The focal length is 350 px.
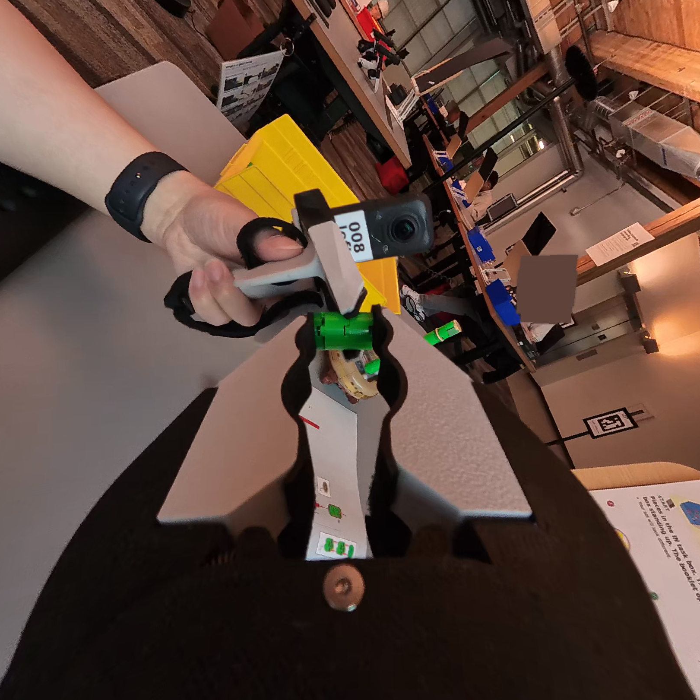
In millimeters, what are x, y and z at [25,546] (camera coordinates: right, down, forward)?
(-180, 108, 194)

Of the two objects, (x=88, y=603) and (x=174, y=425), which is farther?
(x=174, y=425)

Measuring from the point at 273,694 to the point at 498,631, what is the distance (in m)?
0.029

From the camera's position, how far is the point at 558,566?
0.186 feet

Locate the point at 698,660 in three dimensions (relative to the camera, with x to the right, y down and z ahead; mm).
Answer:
(301, 267, 304)

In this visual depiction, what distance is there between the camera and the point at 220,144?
0.529 metres

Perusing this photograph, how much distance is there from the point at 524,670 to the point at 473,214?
408.4 cm

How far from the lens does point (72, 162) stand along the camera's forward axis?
0.229m

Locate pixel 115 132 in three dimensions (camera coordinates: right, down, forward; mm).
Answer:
(-161, -150, 237)

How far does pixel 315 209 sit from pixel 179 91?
1.646 feet

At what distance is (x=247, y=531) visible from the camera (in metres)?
0.061

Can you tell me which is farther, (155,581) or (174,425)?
(174,425)

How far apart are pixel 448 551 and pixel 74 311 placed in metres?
0.313

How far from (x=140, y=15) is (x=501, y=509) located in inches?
106.04

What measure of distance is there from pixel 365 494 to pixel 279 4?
18.185 ft

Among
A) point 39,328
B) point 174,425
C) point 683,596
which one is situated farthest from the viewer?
point 683,596

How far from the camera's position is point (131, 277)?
31.5 centimetres

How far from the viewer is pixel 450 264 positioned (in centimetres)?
340.7

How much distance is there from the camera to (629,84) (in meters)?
4.758

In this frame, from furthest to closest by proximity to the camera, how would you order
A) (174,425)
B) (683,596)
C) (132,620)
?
(683,596) > (174,425) > (132,620)

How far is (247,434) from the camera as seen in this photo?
3.15 inches

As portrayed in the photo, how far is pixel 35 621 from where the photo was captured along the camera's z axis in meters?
0.051
